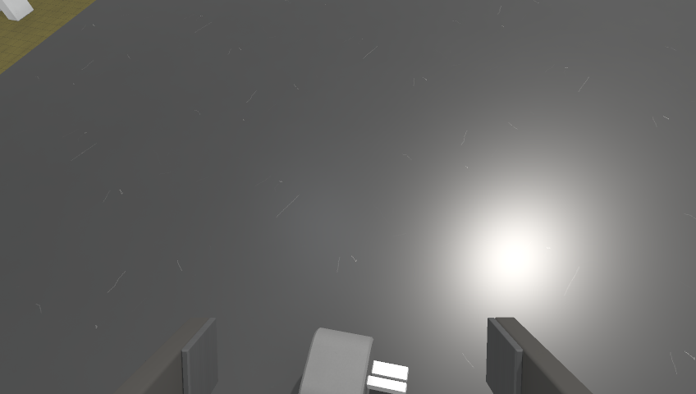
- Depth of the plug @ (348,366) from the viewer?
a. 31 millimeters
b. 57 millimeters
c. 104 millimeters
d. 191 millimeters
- d
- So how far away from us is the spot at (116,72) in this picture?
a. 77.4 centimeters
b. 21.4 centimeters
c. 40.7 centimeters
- c
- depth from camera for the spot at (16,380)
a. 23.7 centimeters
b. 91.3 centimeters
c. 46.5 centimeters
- a
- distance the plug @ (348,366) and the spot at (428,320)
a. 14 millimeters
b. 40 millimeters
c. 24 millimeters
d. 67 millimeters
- d
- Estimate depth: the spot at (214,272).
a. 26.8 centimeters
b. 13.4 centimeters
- a
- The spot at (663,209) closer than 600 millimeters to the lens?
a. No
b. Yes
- b
